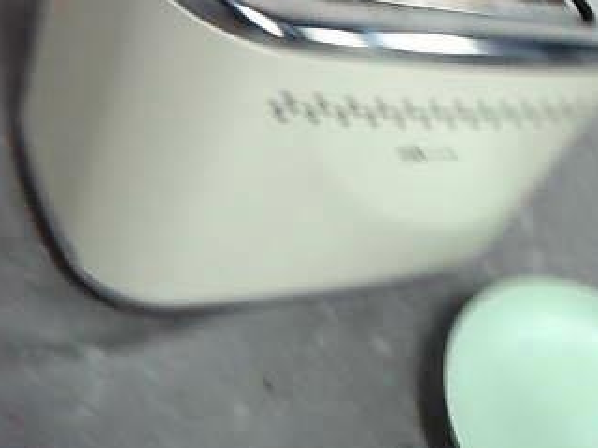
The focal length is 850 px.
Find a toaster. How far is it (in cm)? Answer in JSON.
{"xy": [249, 127], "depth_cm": 31.2}
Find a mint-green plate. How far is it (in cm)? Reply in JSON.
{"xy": [597, 434], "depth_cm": 49.1}
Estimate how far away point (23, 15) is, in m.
0.49
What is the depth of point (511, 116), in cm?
38.3
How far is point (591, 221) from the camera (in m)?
0.64
